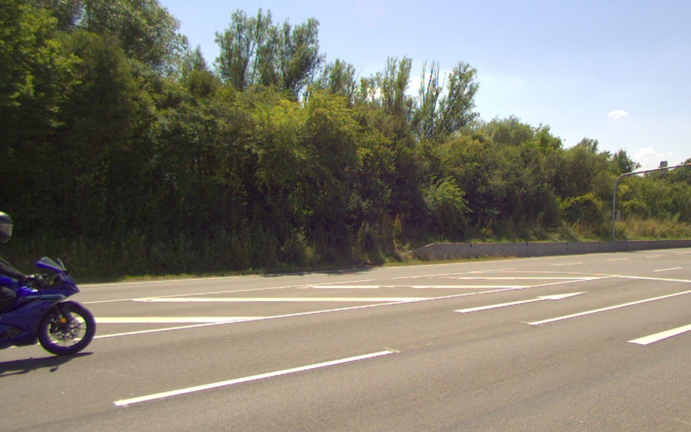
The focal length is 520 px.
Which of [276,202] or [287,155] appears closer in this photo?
[287,155]

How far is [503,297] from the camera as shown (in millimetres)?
10604

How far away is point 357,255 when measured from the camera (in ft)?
76.1

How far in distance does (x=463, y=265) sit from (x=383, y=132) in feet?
38.3

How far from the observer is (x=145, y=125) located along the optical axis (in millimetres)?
19532

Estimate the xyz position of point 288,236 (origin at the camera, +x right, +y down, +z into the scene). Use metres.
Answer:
(-2.23, 0.82, 21.16)

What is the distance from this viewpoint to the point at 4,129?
16503 millimetres

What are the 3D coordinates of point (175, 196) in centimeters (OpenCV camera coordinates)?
(-672, -75, 2157)

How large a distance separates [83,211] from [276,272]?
687 cm

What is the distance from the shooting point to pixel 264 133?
20.6 m

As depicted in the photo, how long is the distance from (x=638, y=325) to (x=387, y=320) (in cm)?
391

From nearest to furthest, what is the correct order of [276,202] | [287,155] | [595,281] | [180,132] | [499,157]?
[595,281] → [180,132] → [287,155] → [276,202] → [499,157]

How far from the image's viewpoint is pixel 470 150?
3358 centimetres

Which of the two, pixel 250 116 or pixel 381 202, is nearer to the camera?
pixel 250 116

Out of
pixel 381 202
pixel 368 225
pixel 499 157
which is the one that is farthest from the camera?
pixel 499 157

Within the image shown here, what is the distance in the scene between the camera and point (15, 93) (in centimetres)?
1659

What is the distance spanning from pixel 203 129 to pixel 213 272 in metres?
5.46

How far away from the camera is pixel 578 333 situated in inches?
280

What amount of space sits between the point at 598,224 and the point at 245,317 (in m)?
37.7

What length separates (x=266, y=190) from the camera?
75.7ft

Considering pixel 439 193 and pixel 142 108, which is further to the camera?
pixel 439 193

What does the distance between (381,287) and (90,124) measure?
11.1 m

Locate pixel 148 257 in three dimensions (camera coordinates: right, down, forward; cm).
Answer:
(-648, 136, 1802)
